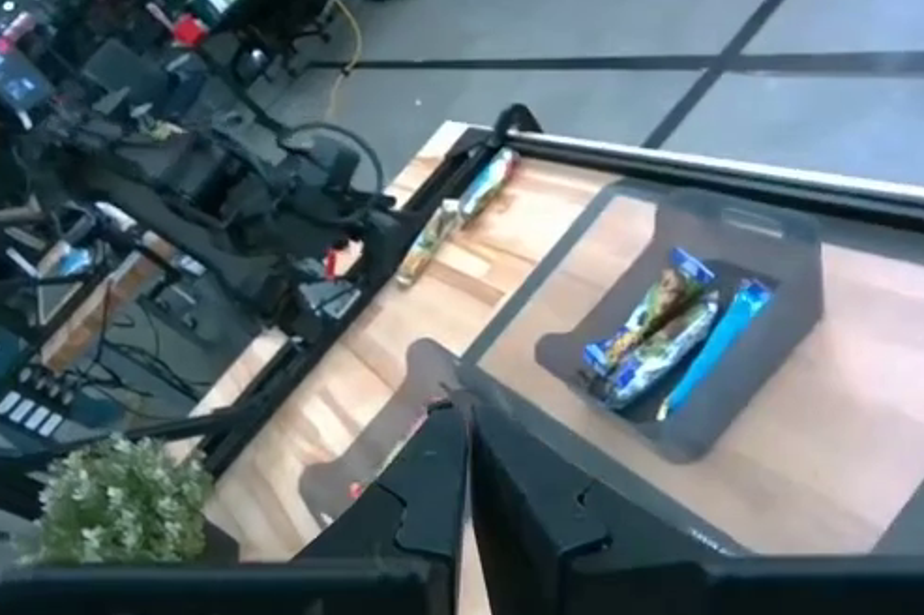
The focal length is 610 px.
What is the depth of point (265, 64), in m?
5.099
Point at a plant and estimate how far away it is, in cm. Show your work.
Location: (124, 495)
Edge pixels: (42, 500), (205, 500)
Span in the image = 205 - 42 = 163 px
Actual span ≈ 15.2 cm
Distance from the camera = focal length × actual span / span in the image = 610 × 15.2 / 163 = 56.9 cm
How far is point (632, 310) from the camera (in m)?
0.533
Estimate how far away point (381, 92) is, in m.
3.729
